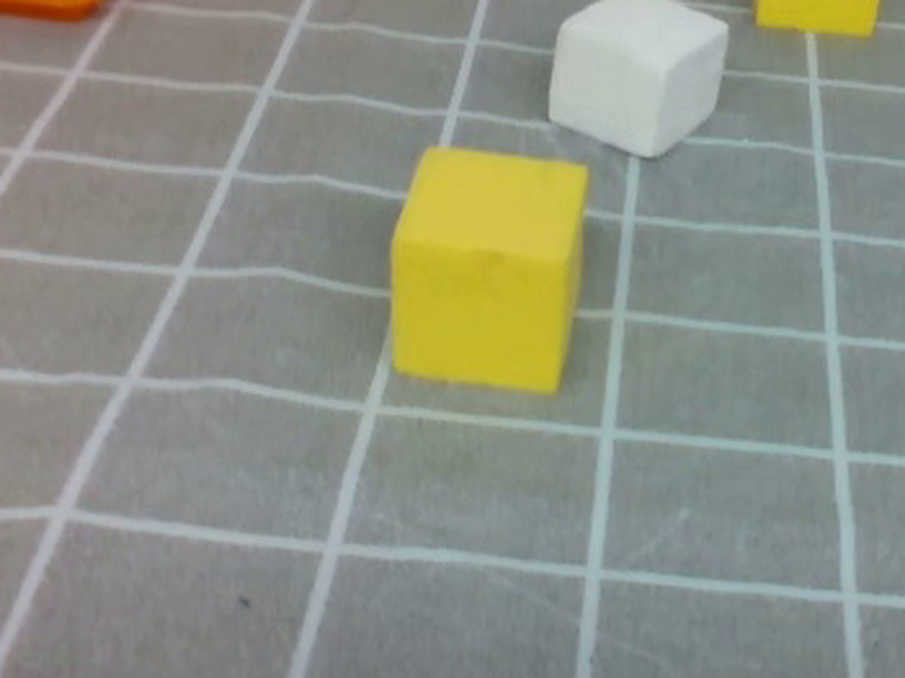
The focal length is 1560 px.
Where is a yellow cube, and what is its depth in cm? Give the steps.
Position in the image: (488, 235)
Opposite edges: (470, 383), (500, 155)
Apparent span = √((500 - 470)² + (383 - 155)²) = 230 px
True span ≈ 4.9 cm
Depth = focal length · true span / apparent span = 1560 · 4.9 / 230 = 33.2 cm
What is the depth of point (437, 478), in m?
0.311
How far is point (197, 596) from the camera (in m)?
0.282
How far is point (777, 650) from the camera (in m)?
0.288
